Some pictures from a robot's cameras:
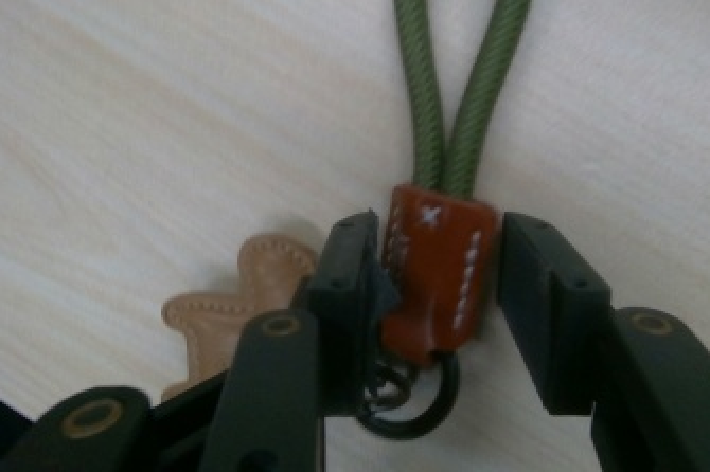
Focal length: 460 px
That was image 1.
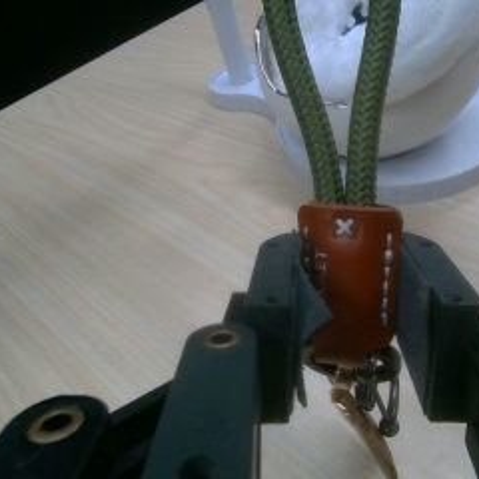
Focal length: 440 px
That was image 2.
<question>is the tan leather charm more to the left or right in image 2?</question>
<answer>right</answer>
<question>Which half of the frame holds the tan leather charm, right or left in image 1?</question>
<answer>left</answer>
